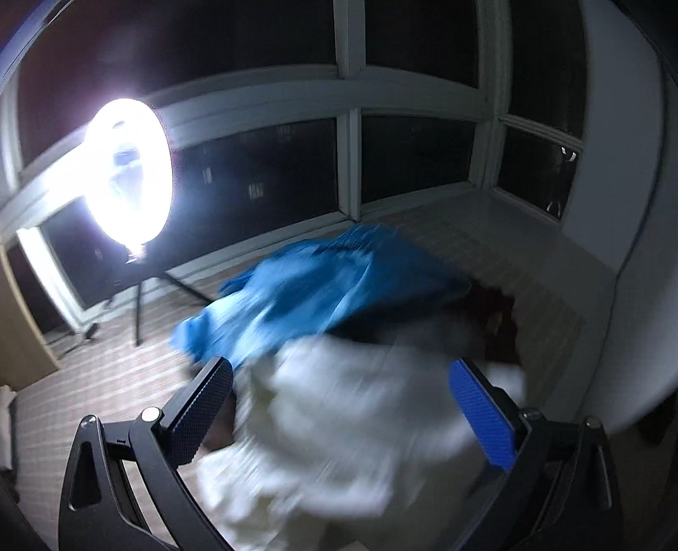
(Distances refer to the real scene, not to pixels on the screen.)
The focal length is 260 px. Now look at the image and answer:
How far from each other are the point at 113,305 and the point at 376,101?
2.896 ft

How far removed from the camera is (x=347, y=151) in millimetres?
638

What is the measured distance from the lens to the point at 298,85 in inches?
17.85

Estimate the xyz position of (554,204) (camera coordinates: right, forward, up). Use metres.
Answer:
(0.898, 0.760, 0.315)

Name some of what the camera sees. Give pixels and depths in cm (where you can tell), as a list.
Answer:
- blue garment (322,284): 23.6 cm
- white garment (360,424)

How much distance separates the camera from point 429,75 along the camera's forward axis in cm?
57.8

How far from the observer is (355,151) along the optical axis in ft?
2.078

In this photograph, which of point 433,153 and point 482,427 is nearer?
point 482,427

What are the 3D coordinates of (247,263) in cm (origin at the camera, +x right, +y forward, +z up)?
(-20.9, 58.6, 4.1)

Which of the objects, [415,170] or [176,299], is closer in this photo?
[176,299]

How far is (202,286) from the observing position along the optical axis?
53.8cm

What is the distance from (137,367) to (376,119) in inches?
32.51

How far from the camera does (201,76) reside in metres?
0.344

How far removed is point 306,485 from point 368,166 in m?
0.739

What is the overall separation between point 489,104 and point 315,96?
2.567 ft

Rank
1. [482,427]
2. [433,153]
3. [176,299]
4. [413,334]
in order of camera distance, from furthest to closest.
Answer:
[433,153]
[176,299]
[413,334]
[482,427]

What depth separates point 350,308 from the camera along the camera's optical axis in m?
0.184

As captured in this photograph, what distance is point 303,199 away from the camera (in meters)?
0.690
